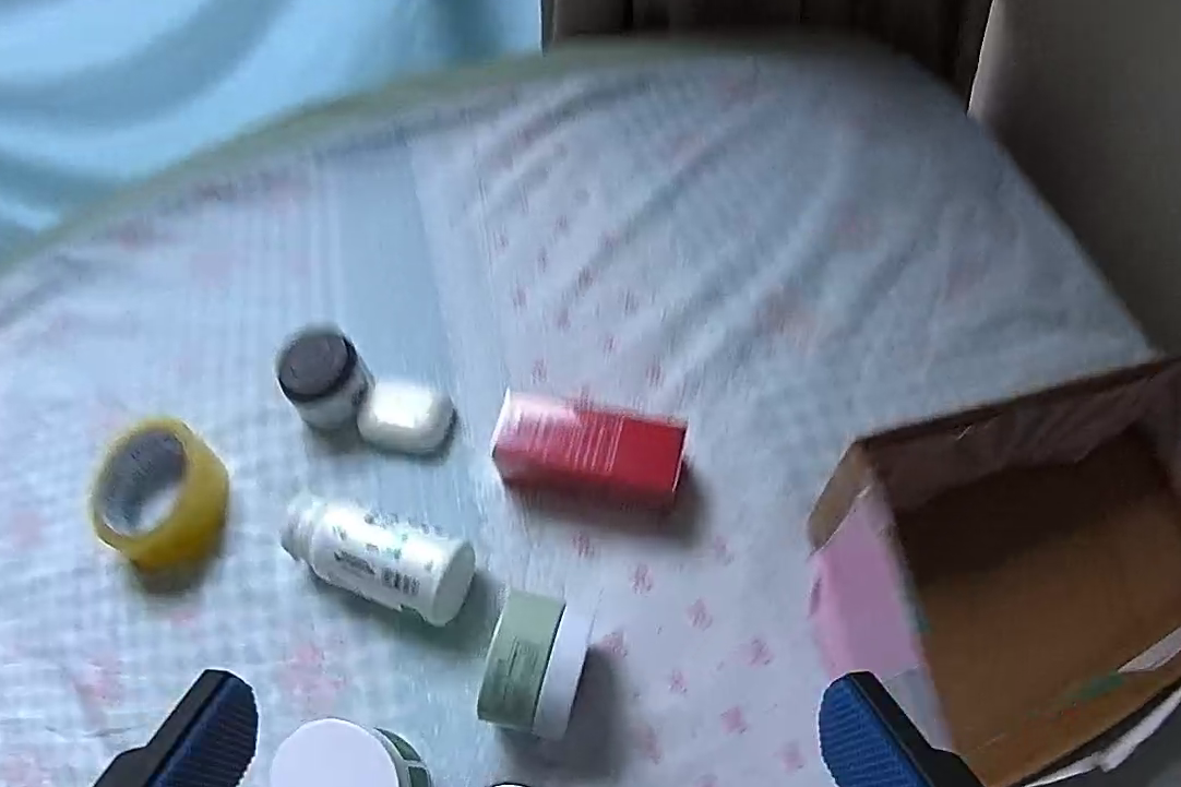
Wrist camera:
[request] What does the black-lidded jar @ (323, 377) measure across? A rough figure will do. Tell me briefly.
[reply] About 5 cm across.
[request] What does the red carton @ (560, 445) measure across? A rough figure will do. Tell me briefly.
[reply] About 5 cm across.
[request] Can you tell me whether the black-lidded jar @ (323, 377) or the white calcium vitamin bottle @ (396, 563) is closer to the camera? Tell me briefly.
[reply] The white calcium vitamin bottle is the nearer one.
